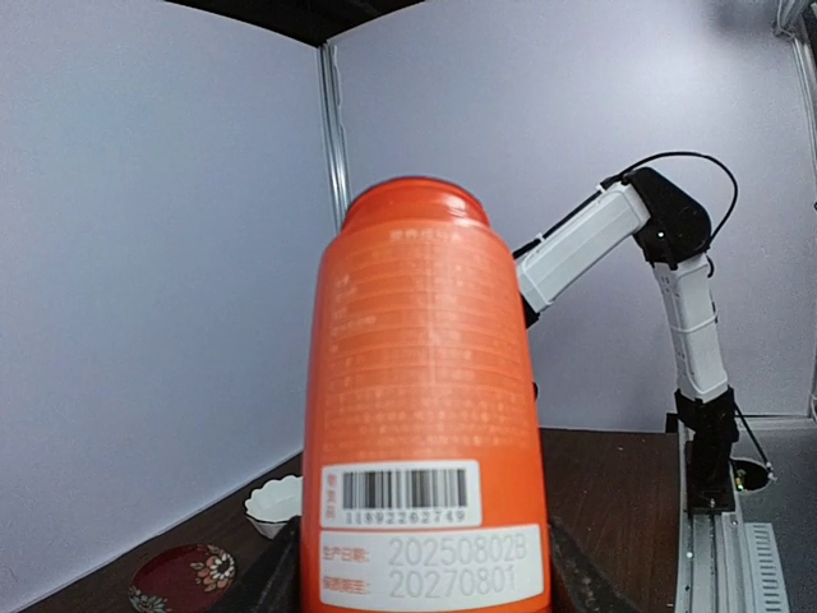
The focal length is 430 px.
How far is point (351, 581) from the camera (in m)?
0.060
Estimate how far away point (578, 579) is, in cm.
6.6
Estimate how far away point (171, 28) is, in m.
0.599
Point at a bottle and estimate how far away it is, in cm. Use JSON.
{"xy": [427, 516], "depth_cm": 6.2}
